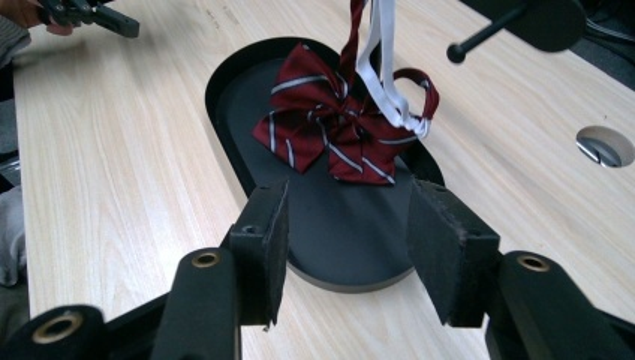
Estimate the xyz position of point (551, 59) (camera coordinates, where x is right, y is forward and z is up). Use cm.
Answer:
(27.3, 37.6, 14.0)

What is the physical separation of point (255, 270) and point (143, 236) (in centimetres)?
26.5

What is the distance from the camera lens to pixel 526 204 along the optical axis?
284 mm

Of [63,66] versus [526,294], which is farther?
[63,66]

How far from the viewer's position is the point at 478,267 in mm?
70

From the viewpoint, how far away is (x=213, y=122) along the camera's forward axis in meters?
0.33

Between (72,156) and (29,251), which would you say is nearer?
(29,251)

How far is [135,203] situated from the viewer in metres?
0.31

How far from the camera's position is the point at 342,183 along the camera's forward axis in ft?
1.00

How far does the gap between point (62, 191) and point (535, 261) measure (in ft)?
1.29

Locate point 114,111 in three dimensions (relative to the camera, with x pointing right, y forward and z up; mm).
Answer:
(-235, 375, 79)

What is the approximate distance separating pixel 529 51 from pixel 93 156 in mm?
508

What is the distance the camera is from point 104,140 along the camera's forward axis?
35.3 centimetres

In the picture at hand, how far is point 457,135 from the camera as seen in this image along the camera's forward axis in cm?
32.7

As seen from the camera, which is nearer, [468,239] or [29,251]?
[468,239]

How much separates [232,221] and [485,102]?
11.36 inches

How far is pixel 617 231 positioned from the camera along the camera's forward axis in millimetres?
268

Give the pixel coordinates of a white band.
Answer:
(390, 68)
